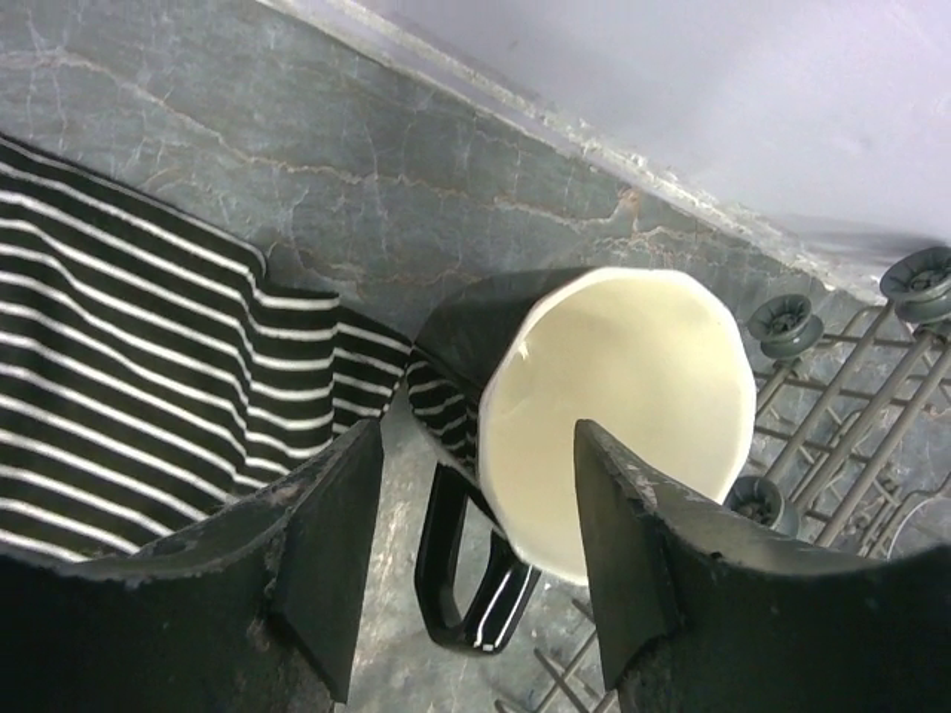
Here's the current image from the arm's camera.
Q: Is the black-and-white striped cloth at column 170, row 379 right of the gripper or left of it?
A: left
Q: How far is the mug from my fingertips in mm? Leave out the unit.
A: 68
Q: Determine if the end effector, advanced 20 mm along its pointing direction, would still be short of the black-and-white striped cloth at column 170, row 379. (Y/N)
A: Y
